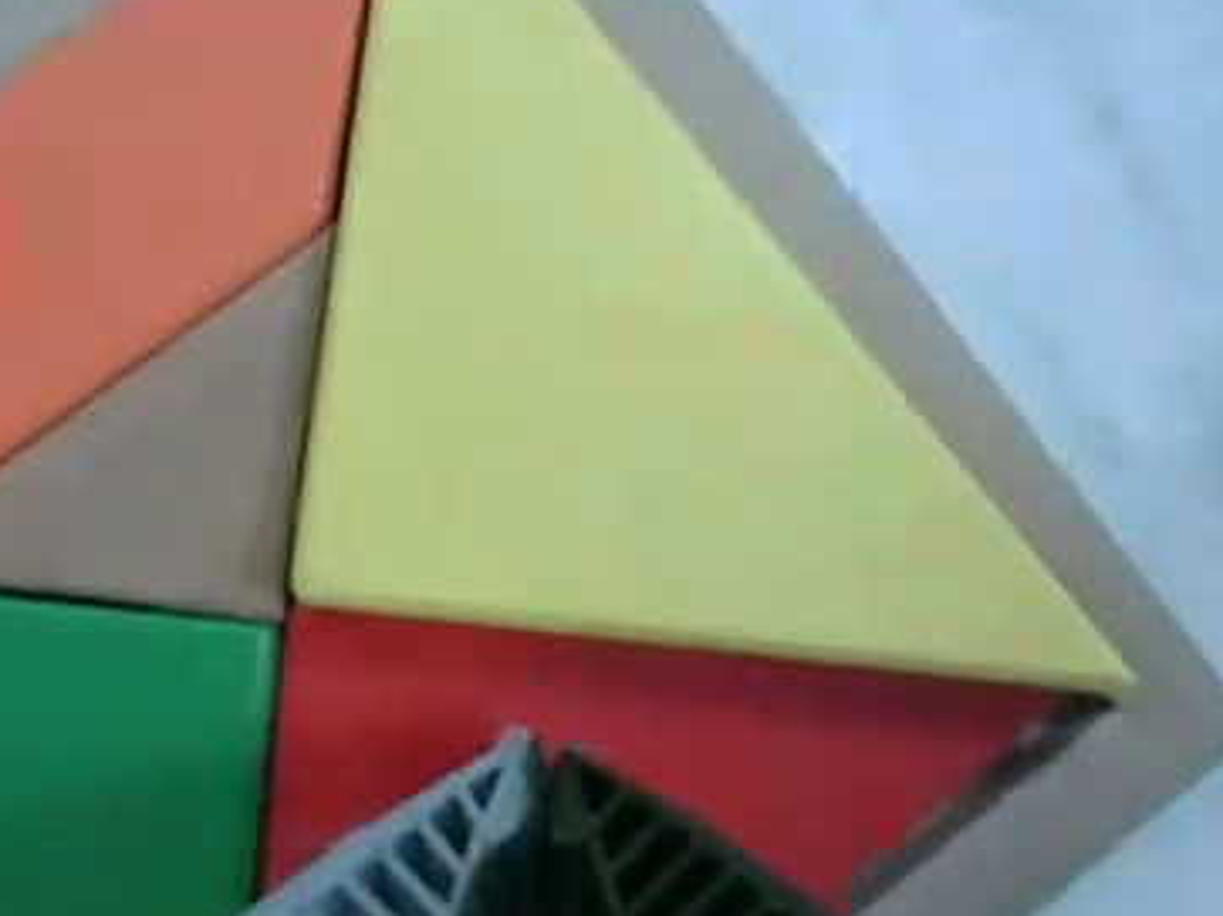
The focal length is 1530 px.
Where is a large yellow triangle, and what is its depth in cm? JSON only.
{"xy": [603, 359], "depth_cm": 12.9}
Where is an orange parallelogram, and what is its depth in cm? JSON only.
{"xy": [113, 187], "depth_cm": 12.6}
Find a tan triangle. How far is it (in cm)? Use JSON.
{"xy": [133, 481], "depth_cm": 12.7}
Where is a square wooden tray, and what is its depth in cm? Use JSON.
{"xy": [1187, 708], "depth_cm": 13.3}
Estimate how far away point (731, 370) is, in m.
0.129
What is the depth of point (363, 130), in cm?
12.7
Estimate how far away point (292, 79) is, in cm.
12.7
